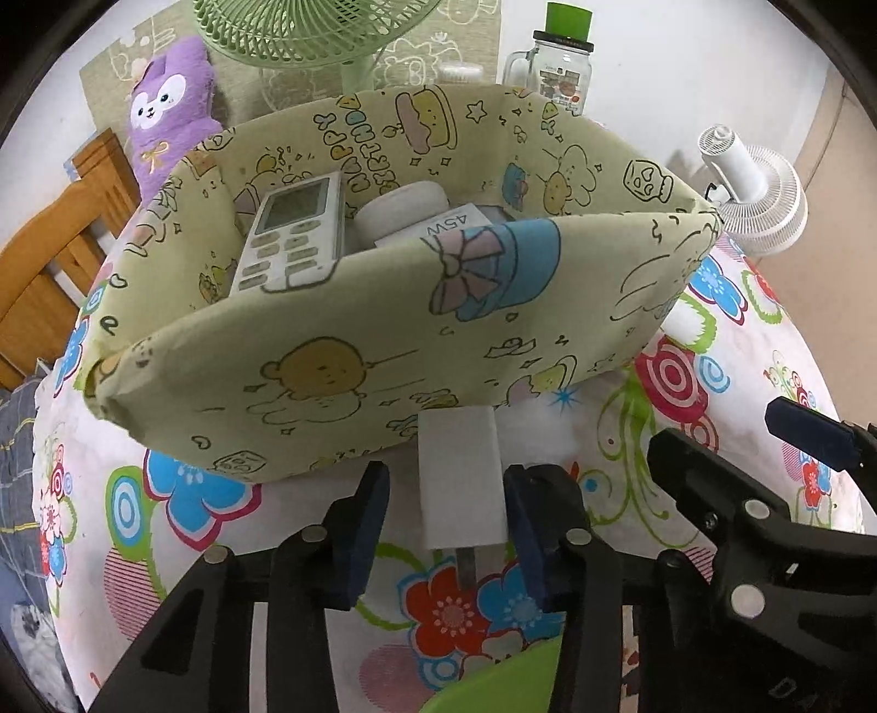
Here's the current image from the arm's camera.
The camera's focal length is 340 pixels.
From where the picture was taken, the white remote at (296, 233) is about 12.0 cm away.
Checking the white block at (458, 449) against the yellow cartoon-print fabric bin at (260, 384), the one with less depth is the yellow cartoon-print fabric bin.
The white block at (458, 449) is roughly 2.5 cm across.
